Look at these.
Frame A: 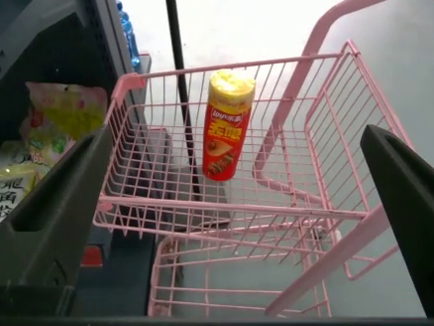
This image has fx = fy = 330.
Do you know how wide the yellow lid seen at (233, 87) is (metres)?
0.063

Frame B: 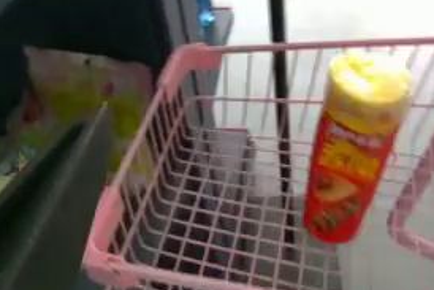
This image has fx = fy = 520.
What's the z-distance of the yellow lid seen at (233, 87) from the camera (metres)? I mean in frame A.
0.463

